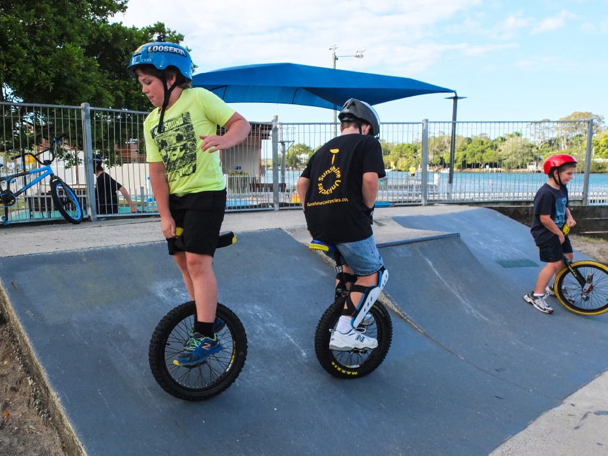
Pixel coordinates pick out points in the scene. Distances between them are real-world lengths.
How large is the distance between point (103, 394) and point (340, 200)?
1764 millimetres

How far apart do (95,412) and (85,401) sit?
11 centimetres

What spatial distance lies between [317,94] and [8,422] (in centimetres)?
991

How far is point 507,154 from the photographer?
10.1m

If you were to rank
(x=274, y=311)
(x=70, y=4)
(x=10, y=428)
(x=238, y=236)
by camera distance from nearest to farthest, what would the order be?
1. (x=10, y=428)
2. (x=274, y=311)
3. (x=238, y=236)
4. (x=70, y=4)

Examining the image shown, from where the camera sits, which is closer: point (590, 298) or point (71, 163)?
point (590, 298)

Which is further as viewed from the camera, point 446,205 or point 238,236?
point 446,205

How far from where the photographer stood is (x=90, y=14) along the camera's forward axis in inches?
457

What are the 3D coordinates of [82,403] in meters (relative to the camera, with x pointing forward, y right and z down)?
(2.36, -1.19, 0.94)

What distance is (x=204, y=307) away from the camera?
2.34m

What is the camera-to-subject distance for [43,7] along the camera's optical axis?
26.7 ft

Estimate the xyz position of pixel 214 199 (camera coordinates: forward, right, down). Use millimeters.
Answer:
(2350, -483, -156)

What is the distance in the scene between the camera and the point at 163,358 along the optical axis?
7.72ft

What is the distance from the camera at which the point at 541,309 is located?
4.88m

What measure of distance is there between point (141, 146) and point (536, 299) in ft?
22.0

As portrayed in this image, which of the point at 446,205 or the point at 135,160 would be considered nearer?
the point at 135,160

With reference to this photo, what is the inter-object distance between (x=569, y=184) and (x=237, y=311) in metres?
9.87

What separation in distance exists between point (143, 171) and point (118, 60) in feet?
20.4

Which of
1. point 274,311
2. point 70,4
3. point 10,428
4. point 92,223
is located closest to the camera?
point 10,428

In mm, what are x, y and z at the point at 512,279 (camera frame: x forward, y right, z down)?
(5623, 2679, 665)

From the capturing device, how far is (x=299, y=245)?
4.96 metres

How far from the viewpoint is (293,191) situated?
9211mm

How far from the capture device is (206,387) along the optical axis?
8.22 ft
